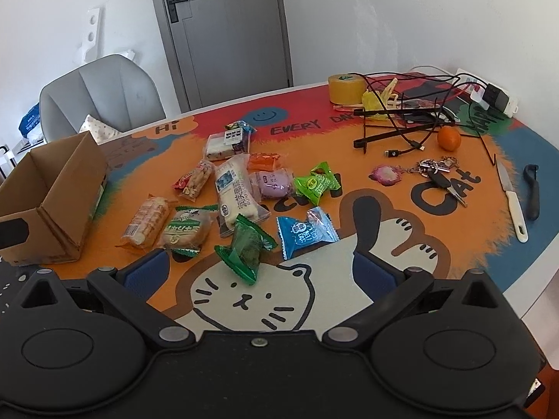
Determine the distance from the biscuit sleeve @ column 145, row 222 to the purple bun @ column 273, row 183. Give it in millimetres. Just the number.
165

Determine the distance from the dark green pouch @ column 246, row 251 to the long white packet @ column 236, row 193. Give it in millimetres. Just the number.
85

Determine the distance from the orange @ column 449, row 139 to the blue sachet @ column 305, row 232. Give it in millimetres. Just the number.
299

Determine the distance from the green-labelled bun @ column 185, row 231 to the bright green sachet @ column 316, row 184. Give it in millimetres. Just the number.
162

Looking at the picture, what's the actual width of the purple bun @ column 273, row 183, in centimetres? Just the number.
4.4

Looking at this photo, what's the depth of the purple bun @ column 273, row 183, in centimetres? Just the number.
35.3

